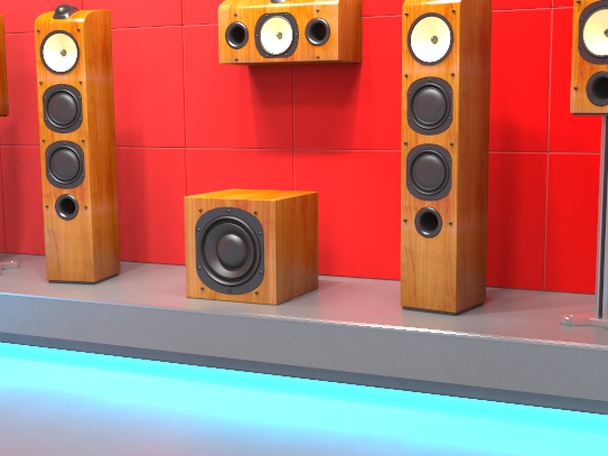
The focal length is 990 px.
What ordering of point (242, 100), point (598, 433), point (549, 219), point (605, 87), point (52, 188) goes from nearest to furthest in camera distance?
point (598, 433)
point (605, 87)
point (549, 219)
point (52, 188)
point (242, 100)

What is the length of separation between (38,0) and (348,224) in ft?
5.71

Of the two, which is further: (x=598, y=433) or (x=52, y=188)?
(x=52, y=188)

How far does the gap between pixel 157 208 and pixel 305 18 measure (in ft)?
3.70

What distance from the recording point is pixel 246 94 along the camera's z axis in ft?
13.2

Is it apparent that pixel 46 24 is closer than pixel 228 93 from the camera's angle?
Yes

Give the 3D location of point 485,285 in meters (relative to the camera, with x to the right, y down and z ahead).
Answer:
(0.61, 0.19, 3.35)

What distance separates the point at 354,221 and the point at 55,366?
4.11 ft

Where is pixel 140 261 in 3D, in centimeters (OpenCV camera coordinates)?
(-71, 15, 433)

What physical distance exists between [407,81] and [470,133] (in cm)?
26

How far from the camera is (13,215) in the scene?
4.60 meters

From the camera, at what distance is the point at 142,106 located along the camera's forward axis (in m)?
4.23

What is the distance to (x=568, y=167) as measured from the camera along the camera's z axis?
3.51m

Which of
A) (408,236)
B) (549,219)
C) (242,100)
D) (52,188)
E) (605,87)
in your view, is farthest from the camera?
(242,100)

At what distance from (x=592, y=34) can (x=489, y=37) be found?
0.40 metres

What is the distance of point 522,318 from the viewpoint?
313cm

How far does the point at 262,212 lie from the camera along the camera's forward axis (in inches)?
132

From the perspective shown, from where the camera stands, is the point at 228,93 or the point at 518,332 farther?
the point at 228,93

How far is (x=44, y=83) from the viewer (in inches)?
147

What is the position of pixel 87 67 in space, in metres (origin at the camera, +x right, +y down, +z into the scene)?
(-0.80, -0.59, 3.71)

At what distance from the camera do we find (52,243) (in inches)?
150

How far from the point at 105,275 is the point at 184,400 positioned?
920 millimetres

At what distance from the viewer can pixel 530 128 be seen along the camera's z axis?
355 cm
